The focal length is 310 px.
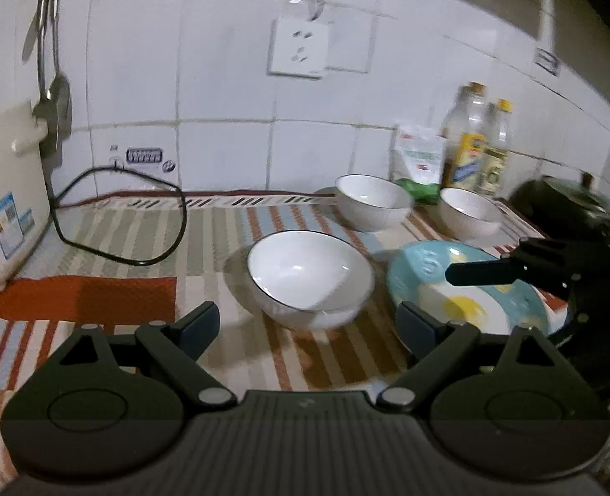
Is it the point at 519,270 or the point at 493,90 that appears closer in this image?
the point at 519,270

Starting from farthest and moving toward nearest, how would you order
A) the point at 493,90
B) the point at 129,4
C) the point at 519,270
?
the point at 493,90 → the point at 129,4 → the point at 519,270

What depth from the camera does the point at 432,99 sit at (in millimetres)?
509

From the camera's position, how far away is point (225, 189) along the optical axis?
512mm

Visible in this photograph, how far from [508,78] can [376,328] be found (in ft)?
2.062

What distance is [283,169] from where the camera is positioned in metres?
0.521

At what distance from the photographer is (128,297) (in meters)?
0.293

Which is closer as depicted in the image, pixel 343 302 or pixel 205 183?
pixel 343 302

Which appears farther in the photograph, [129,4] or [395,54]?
[395,54]

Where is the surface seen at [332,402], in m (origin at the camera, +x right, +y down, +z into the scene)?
(0.006, 0.032, 0.059)

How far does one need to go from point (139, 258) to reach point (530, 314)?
46.4 centimetres

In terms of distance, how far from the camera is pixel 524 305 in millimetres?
294

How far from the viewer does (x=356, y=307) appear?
0.256 metres

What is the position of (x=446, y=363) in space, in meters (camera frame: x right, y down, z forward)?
(0.038, 0.031, 0.073)

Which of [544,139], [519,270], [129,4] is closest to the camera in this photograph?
[519,270]

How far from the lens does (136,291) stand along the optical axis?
0.996 feet

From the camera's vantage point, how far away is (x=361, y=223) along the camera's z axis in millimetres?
442

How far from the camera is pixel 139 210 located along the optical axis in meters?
0.425

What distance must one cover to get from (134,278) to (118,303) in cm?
4.2

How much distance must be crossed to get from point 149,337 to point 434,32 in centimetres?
60.6

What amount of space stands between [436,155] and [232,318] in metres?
0.478

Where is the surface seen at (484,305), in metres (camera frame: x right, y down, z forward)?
(0.212, 0.070, 0.324)

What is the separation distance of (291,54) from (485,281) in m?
0.403
